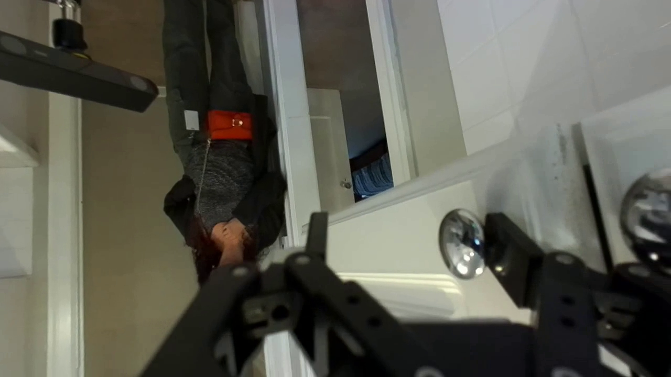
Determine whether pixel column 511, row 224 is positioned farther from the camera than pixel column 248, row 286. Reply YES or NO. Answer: YES
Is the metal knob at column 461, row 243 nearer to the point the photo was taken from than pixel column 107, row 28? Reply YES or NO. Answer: YES
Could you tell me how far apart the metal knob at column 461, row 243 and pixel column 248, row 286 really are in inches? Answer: 4.2
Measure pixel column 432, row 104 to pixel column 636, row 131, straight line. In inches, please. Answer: 24.9
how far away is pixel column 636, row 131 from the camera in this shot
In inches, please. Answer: 5.3
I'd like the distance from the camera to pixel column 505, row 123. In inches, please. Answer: 23.0
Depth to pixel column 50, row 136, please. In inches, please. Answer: 67.2
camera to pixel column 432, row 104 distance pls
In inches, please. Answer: 29.4
